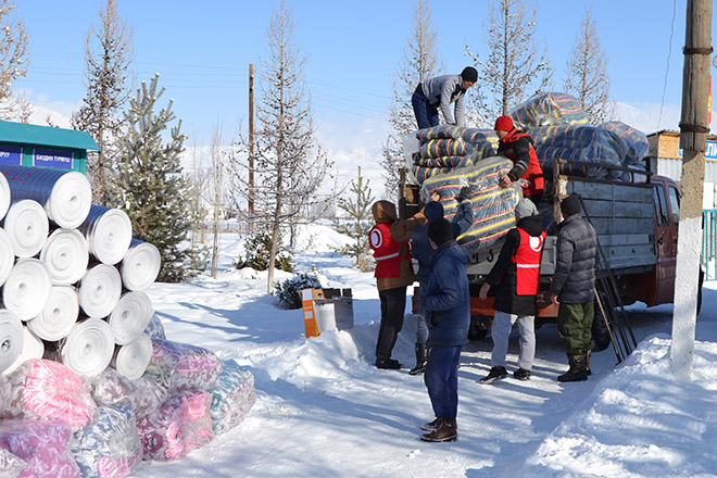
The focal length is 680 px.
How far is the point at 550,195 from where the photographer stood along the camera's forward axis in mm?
7914

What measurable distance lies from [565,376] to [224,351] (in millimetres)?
3992

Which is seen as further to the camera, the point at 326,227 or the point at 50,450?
the point at 326,227

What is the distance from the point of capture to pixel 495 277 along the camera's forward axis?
6789mm

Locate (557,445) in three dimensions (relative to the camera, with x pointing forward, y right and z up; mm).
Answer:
(4031, 1176, -1221)

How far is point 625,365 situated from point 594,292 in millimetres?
1213

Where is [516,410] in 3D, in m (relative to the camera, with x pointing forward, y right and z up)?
(5.78, 1.34, -1.45)

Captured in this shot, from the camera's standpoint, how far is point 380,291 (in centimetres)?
768

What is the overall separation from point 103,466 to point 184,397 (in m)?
0.98

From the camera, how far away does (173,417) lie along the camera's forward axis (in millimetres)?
4805

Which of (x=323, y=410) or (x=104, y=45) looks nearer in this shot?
(x=323, y=410)

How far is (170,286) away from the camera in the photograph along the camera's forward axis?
16.5 metres

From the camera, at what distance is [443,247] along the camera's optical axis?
17.0 ft

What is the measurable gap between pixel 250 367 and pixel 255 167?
11.7 metres

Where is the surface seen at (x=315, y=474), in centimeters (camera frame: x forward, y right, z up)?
(437, -27, -150)

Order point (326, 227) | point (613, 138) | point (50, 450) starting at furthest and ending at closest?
point (326, 227) → point (613, 138) → point (50, 450)

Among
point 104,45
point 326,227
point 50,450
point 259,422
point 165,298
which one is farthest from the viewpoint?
point 326,227

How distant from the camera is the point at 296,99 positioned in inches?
724

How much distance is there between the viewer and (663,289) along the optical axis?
9.62 m

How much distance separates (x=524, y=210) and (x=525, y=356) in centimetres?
149

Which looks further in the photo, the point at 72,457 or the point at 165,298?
the point at 165,298

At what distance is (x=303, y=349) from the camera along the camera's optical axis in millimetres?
7605

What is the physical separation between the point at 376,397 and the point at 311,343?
1532mm
